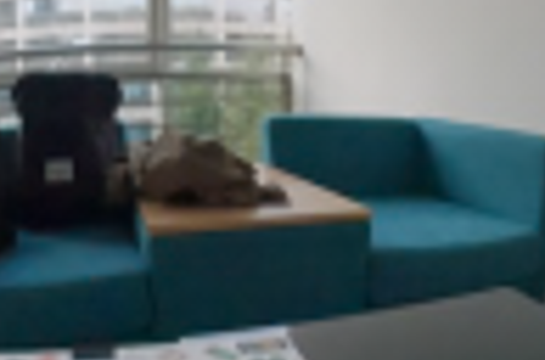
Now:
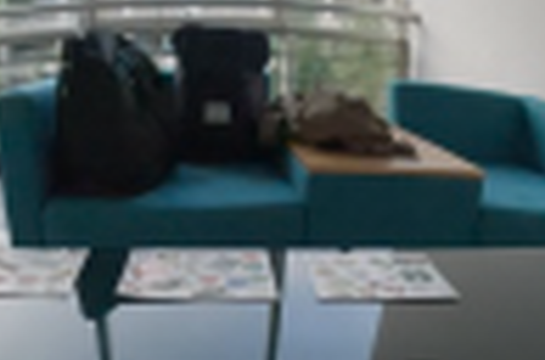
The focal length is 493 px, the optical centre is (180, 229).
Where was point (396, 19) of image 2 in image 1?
[278, 53]
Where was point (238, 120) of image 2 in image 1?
[82, 178]
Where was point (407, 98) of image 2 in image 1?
[281, 134]
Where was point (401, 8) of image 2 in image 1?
[285, 42]
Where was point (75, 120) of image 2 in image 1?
out of view
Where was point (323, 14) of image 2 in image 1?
[199, 55]
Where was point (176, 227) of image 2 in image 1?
[1, 311]
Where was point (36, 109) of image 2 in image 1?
out of view
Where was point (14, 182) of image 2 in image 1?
out of view
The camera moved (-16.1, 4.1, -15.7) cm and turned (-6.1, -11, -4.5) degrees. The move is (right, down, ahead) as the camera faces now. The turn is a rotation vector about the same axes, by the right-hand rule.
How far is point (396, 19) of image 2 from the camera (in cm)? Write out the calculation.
Match in image 1: (278, 53)
Lens distortion: too large to triangulate
Depth by eye ≈ 273.9 cm
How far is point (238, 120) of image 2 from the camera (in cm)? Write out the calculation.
Match in image 1: (82, 178)
Lens distortion: small
Without the rotation = (82, 178) rotated by (6.1, 11, 4.5) degrees = (183, 122)
Parallax in x = 183 - 238 = -55 px
Pixels from centre = 183 - 180 = 3 px
Depth = (focal length × move right - pixels from centre × move ahead) / parallax = (493 × (-16.1) - 3 × (-15.7)) / (-55) = (-7937.3 - (-47.1)) / (-55) = -7890.2 / (-55) = 143.5 cm
